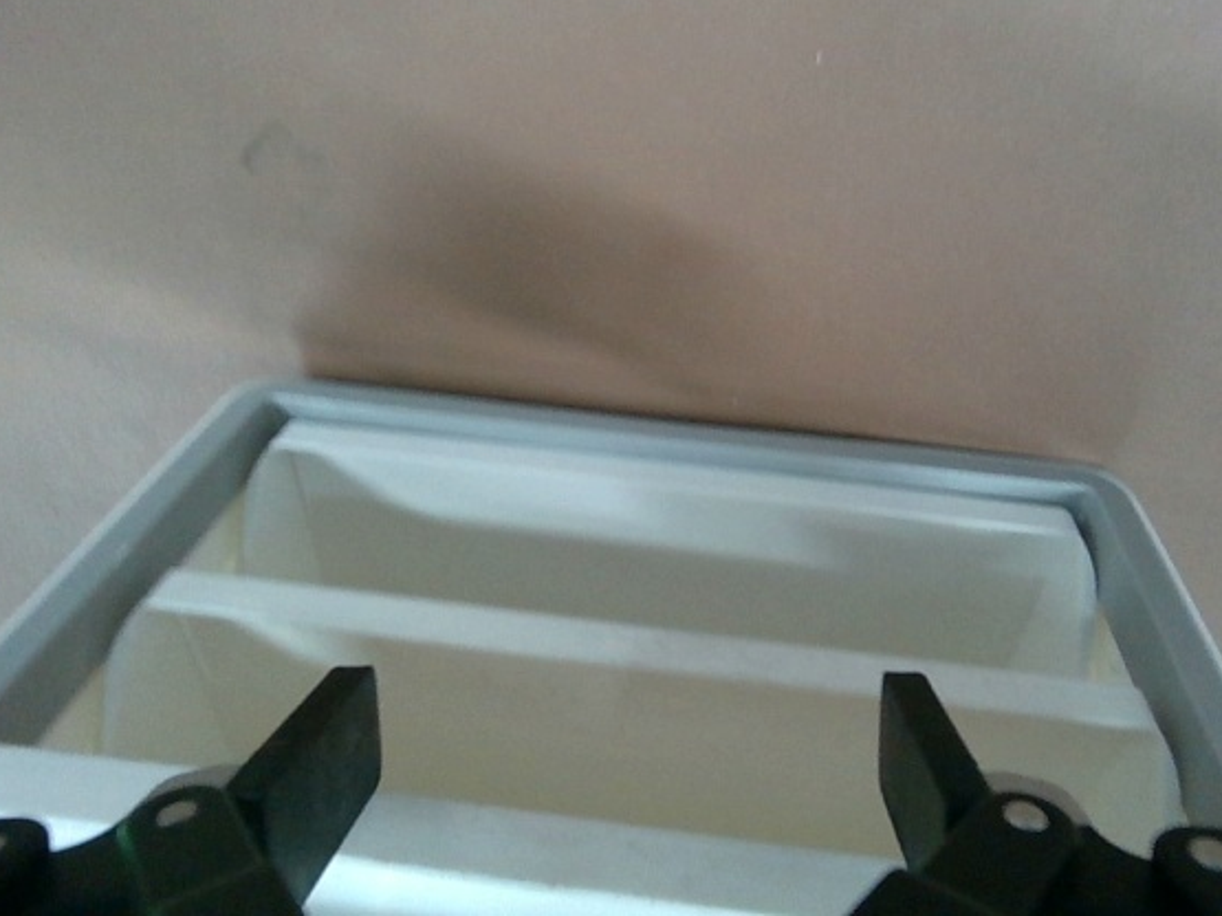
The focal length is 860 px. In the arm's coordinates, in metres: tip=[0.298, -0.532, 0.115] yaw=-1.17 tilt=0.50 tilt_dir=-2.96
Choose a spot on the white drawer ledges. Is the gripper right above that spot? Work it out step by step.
White drawer ledges: at (633, 633)
Where the gripper would land: (695, 379)
Offset right in the image ≈ -0.007 m
Offset up in the image ≈ -0.021 m
Image right, in the arm's axes = (cos(yaw), sin(yaw)) = (cos(-1.17), sin(-1.17)) = (0.390, -0.921)
Image up, in the arm's axes = (-sin(yaw), cos(yaw)) = (0.921, 0.390)
Move = offset right * image right + offset up * image up = -0.007 * (0.390, -0.921) + (-0.021) * (0.921, 0.390) = (-0.022, -0.002) m
New position = tip + move = (0.298, -0.532) + (-0.022, -0.002) = (0.276, -0.534) m
Length of the move = sqrt((-0.022)^2 + (-0.002)^2) = 0.022 m
Lined up (within 0.02 m)? 0.022 >= 0.02, so no
